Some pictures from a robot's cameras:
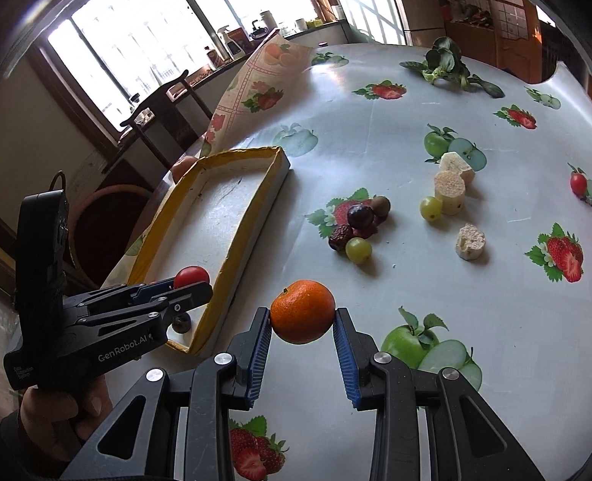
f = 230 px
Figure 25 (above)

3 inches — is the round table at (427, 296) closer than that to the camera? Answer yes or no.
No.
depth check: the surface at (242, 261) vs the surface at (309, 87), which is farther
Probably the surface at (309, 87).
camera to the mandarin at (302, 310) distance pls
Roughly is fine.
Maybe 4 inches.
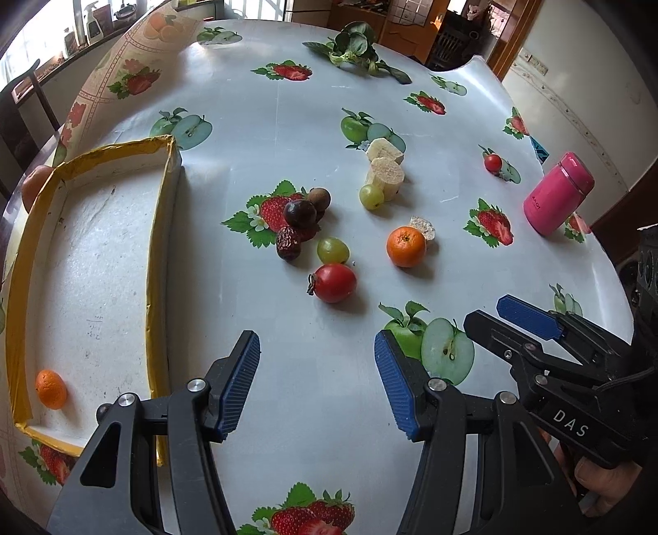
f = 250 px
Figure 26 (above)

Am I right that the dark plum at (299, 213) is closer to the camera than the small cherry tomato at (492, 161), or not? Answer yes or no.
Yes.
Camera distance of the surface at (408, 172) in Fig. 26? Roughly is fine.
Depth: 11 inches.
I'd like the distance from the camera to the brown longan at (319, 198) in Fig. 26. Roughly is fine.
I'd estimate 9 inches.
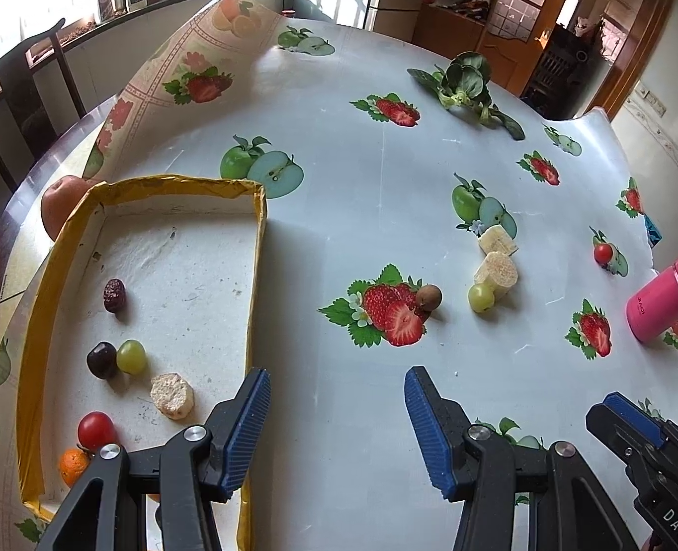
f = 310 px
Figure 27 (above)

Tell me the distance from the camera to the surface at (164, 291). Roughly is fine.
Around 9 inches.
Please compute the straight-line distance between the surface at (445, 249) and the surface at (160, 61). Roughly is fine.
Best guess: 16 inches.
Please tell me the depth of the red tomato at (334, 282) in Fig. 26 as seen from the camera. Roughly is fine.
7 inches or so.
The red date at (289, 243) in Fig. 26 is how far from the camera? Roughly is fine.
I'd say 8 inches.
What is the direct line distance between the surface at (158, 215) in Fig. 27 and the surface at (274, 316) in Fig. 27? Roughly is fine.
Roughly 6 inches in a straight line.
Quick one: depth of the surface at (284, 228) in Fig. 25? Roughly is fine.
About 11 inches from the camera.
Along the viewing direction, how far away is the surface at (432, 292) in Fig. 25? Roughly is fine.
I'd say 7 inches.
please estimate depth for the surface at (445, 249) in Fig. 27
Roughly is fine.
It's about 11 inches away.
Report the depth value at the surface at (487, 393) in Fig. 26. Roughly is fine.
7 inches, roughly.
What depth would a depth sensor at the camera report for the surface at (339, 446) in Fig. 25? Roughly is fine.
Looks like 5 inches.
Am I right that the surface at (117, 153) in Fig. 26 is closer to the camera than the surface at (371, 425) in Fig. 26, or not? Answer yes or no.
No.
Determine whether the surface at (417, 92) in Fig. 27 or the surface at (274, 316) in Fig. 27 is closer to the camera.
The surface at (274, 316) in Fig. 27.
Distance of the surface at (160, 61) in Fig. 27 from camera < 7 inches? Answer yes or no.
No.
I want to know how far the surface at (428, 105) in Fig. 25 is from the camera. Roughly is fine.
Its depth is about 11 inches.
